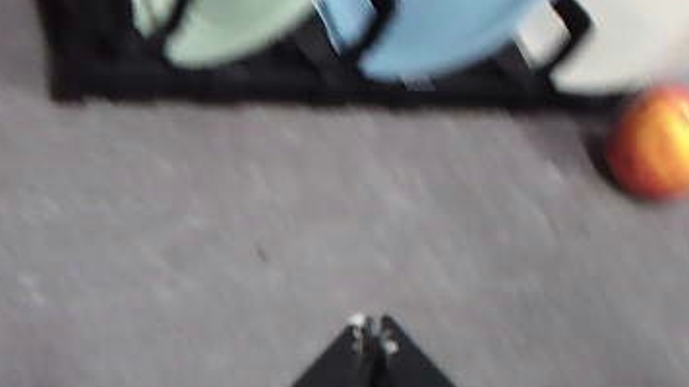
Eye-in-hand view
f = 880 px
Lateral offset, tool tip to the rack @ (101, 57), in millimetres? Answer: left 132
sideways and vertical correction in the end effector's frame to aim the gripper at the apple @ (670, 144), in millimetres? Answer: right 183, down 103
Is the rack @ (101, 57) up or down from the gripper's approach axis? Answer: down
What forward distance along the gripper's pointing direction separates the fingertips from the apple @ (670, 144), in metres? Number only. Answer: 0.398
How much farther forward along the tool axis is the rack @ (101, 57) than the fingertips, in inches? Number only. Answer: 12.1
